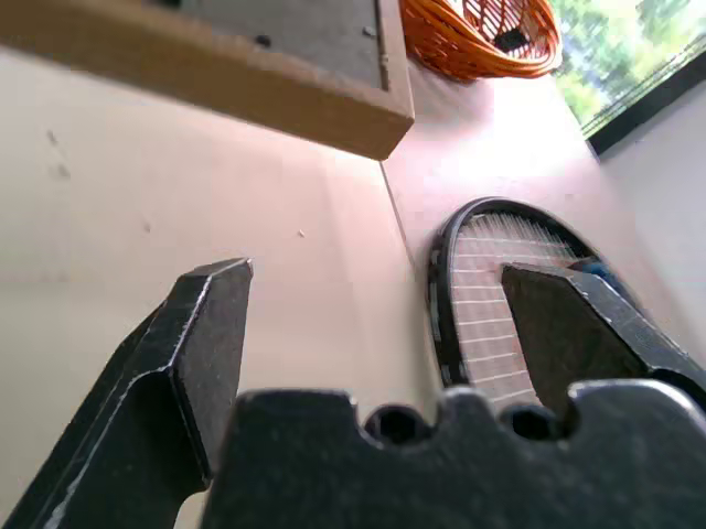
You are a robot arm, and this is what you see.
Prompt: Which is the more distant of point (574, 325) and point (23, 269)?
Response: Measured from the camera, the farther of point (574, 325) and point (23, 269) is point (23, 269).

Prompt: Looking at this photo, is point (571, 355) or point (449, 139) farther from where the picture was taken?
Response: Of point (571, 355) and point (449, 139), the one farther from the camera is point (449, 139).

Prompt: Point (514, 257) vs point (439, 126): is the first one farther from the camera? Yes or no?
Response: No.

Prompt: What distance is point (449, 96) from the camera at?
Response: The image puts point (449, 96) at a depth of 43.8 centimetres.

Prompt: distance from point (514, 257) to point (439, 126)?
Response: The actual distance between point (514, 257) and point (439, 126) is close to 14.2 centimetres.

